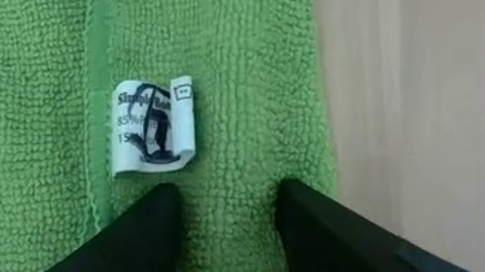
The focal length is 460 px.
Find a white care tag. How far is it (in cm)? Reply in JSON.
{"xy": [153, 125], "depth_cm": 10.2}
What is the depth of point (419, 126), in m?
0.103
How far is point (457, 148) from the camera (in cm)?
10.1
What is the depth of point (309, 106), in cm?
10.3
